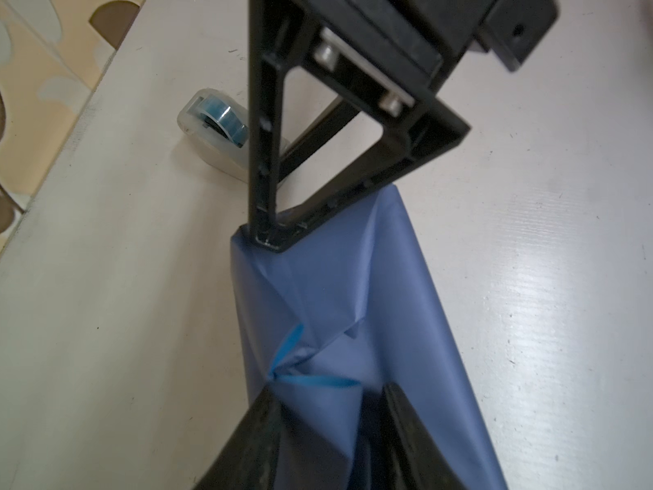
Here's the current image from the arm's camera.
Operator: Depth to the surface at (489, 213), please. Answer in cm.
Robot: 24.3 cm
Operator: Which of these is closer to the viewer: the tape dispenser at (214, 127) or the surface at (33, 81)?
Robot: the tape dispenser at (214, 127)
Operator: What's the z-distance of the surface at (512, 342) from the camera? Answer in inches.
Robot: 8.1 in
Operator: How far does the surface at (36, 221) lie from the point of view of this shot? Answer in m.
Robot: 0.338 m
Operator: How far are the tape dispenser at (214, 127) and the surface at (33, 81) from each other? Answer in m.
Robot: 0.303 m
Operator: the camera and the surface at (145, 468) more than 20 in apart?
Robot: no
